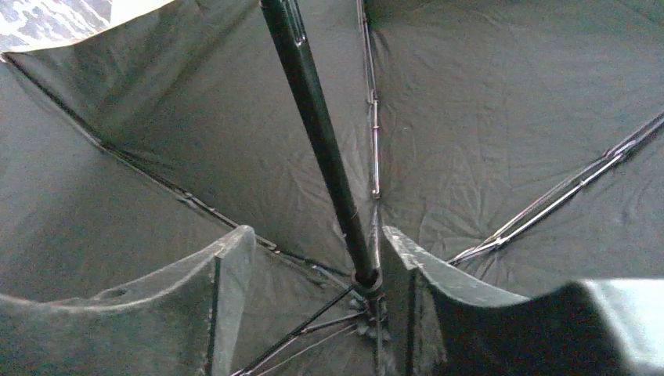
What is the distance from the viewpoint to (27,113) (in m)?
0.388

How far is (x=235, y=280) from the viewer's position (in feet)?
0.399

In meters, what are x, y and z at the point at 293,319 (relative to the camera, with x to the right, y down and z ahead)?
(-0.034, 0.109, 0.290)

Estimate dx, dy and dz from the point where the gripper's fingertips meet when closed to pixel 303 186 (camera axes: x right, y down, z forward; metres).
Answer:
(-0.022, -0.022, 0.203)

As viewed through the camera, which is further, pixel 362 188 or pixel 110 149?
pixel 110 149

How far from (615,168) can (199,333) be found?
1.198 feet

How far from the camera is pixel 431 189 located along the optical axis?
0.324m

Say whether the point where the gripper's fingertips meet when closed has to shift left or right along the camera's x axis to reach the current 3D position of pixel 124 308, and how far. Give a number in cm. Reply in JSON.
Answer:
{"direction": "left", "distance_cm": 2.7}

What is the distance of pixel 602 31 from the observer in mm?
368

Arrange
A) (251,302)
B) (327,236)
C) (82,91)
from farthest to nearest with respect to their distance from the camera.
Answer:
(82,91) → (327,236) → (251,302)

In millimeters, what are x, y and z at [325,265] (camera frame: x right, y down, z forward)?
(-7, 68, 312)

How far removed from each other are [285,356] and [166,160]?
27.8cm

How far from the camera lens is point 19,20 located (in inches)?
15.16

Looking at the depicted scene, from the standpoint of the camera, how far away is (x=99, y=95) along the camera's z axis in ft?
1.385

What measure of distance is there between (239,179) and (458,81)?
271mm

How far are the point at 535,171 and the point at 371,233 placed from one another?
0.168m

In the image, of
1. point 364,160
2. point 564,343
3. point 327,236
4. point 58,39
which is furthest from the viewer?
point 58,39

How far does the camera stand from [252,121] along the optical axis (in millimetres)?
408

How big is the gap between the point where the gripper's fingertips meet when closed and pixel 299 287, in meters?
0.170

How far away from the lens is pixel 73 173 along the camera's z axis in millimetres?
426

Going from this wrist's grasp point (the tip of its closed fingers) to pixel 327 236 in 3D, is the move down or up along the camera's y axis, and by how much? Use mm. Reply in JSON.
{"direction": "down", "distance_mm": 25}

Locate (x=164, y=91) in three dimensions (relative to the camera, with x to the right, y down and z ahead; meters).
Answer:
(-0.229, -0.136, 0.458)

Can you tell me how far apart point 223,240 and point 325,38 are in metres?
0.371

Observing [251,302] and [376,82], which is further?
[376,82]

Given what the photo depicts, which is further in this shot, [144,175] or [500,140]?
[144,175]

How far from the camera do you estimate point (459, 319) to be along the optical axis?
0.061 metres

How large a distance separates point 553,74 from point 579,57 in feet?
0.113
